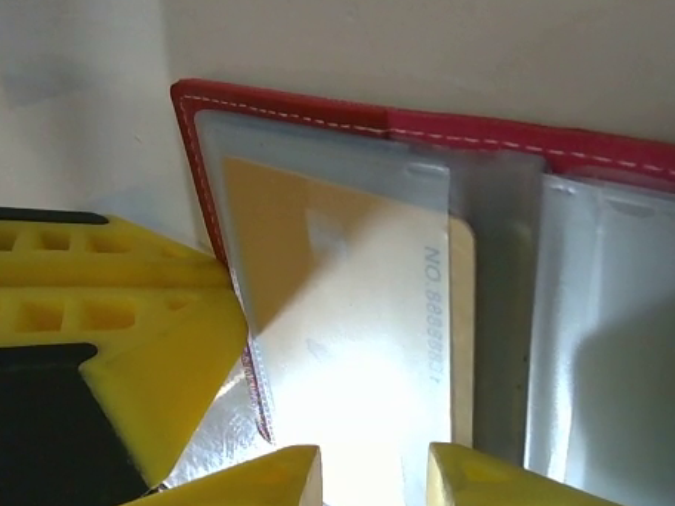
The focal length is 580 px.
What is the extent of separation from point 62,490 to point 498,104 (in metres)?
0.105

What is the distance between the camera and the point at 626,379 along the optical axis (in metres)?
0.076

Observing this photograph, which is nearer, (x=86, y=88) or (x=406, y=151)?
(x=406, y=151)

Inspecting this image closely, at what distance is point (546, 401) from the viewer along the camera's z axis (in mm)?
87

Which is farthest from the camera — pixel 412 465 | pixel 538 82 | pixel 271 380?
pixel 271 380

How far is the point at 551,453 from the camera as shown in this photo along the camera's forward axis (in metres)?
0.091

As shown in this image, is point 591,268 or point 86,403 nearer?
point 591,268

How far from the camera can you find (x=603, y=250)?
71mm

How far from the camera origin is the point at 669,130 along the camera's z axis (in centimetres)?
6.3

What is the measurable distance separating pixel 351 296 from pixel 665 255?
0.053 metres

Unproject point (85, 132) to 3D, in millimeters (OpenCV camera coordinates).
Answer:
(-74, -35, 175)

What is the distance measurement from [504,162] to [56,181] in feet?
0.593

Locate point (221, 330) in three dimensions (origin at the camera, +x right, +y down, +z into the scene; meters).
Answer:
(-0.025, 0.017, 0.130)

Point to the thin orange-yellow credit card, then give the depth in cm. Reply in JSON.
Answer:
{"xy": [342, 295], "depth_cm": 10.6}

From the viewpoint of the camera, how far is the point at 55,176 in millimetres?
209

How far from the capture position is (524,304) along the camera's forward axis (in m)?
0.082

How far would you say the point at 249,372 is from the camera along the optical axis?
15.3 cm

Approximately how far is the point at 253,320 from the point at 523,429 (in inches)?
2.61
